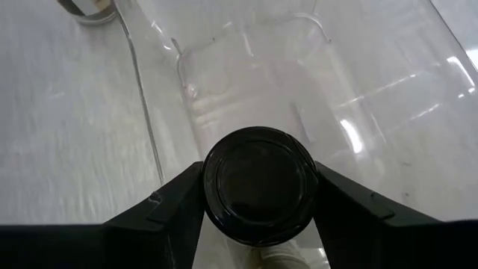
Operator: How wide should I open the fingers to get around the black-lidded jar at column 259, row 184?
Robot: 4.2 centimetres
